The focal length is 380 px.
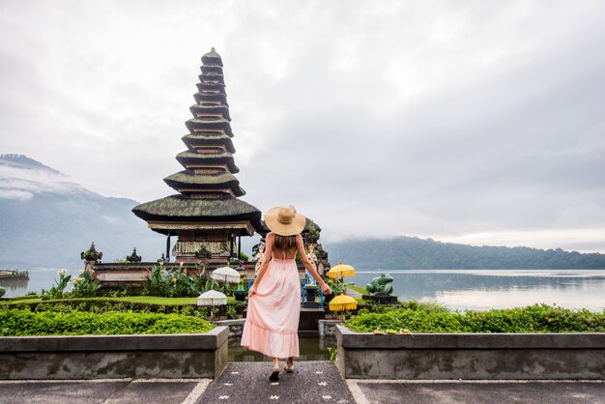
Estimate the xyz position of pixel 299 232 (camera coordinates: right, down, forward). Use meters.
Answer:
(-0.05, 0.41, 5.09)

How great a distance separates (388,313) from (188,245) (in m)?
22.6

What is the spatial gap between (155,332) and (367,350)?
9.29 feet

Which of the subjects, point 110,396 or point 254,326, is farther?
point 254,326

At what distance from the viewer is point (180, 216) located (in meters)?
25.2

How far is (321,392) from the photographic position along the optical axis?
14.1ft

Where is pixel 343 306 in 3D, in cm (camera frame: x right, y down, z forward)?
(119, 305, 1105)

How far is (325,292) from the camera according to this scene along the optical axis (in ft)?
16.6

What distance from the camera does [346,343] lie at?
480 centimetres

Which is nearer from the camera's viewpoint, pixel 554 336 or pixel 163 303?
pixel 554 336

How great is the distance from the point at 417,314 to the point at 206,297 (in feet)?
27.7

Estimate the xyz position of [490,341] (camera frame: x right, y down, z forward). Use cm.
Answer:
(238, 177, 481)

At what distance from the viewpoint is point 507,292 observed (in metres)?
51.1

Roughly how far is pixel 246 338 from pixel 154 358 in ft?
3.87

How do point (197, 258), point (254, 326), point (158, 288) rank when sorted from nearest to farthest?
point (254, 326)
point (158, 288)
point (197, 258)

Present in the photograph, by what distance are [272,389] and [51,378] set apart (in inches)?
110

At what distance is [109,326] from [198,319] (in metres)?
1.24

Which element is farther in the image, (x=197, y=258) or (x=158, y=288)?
(x=197, y=258)

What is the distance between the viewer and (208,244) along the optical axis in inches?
1036

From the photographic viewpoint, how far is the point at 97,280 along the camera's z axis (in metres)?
19.8

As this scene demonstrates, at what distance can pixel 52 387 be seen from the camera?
4.52 meters

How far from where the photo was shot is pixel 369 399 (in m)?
4.12

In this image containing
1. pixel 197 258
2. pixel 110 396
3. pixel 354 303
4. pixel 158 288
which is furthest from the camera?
pixel 197 258
